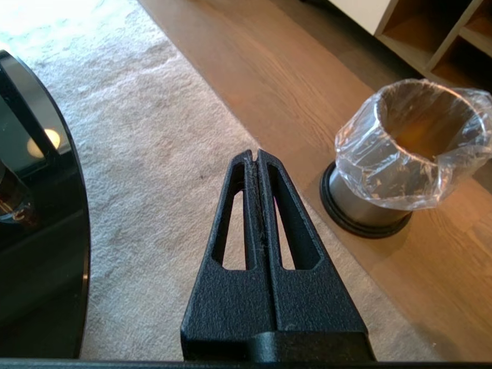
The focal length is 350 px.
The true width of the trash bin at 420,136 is twenty-two centimetres.
